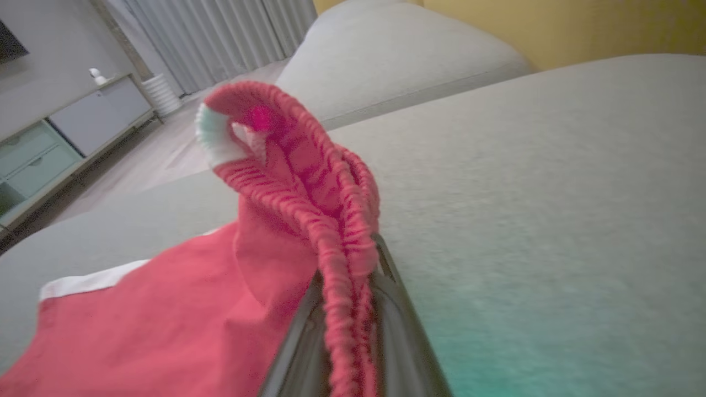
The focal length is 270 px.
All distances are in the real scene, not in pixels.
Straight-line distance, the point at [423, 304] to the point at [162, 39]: 4.308 m.
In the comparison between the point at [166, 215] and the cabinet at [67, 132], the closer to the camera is the point at [166, 215].
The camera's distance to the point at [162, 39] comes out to 3.082 m.
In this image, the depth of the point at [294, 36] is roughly 3.099 m.
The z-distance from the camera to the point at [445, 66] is 0.456 m.
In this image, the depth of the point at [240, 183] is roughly 0.095 m.
